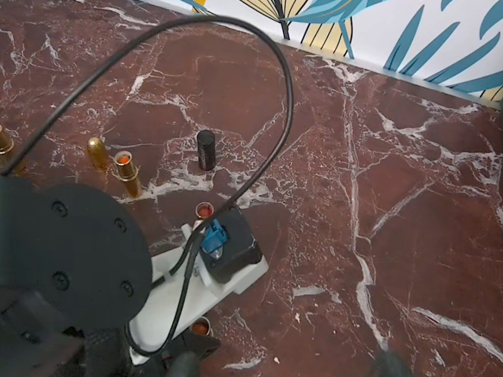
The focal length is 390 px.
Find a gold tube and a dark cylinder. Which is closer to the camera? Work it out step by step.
Gold tube: at (127, 170), depth ≈ 39.5 cm
Dark cylinder: at (208, 156), depth ≈ 44.2 cm
Compare the depths: 39.5 < 44.2
Closer to the camera: gold tube
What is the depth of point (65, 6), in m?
0.604
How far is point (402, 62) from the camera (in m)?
0.626
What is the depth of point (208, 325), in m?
0.353
